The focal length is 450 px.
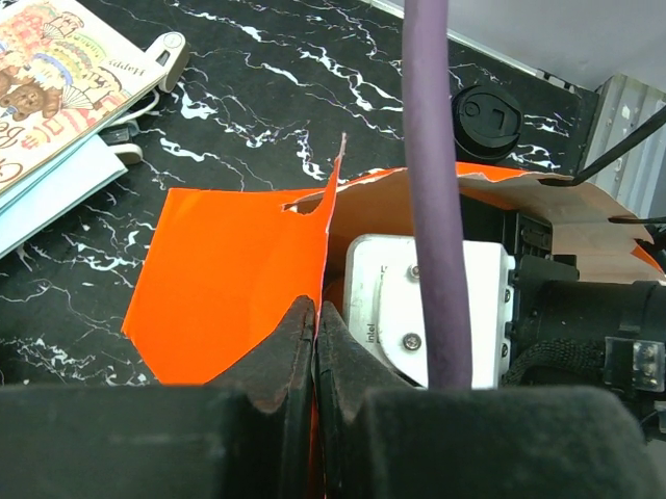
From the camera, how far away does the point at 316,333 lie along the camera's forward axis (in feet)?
0.374

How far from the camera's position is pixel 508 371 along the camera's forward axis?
0.174m

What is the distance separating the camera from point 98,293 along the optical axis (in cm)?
43.4

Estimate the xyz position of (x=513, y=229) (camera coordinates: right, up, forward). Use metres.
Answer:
(0.083, 0.009, 0.209)

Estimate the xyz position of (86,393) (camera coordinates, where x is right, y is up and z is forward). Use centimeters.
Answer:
(-1.8, -1.1, 3.3)

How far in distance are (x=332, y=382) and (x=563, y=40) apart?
0.639 m

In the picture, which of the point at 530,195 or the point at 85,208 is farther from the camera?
the point at 85,208

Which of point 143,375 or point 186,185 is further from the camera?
point 186,185

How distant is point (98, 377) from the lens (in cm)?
41.2

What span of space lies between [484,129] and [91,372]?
46.0 centimetres

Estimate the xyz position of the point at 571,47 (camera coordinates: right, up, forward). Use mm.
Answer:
(304, 258, 577)

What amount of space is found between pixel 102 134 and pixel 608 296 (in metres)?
0.459

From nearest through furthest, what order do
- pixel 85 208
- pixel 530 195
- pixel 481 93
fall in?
1. pixel 530 195
2. pixel 85 208
3. pixel 481 93

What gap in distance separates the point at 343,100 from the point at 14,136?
13.55 inches

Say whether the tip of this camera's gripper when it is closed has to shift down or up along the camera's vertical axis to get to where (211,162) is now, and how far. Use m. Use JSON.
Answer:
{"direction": "up", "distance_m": 0.114}

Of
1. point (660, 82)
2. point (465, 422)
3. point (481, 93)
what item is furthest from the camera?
point (660, 82)

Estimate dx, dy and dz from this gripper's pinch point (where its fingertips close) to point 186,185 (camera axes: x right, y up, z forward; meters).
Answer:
(-0.150, 0.087, 0.327)

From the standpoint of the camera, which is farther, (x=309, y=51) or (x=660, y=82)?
(x=660, y=82)

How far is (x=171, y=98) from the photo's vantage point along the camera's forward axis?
0.503 meters

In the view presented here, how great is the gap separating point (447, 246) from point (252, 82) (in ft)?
1.621

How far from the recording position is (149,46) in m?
0.518

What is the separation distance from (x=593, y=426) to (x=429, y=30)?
7.3cm

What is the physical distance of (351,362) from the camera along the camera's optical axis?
9.0 centimetres

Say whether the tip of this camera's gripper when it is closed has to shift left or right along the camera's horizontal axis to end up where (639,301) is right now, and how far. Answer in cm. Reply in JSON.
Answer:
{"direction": "right", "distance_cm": 11.5}

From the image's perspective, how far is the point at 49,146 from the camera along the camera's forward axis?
1.367 ft

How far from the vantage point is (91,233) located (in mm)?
449

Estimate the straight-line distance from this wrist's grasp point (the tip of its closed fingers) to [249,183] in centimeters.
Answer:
36.0
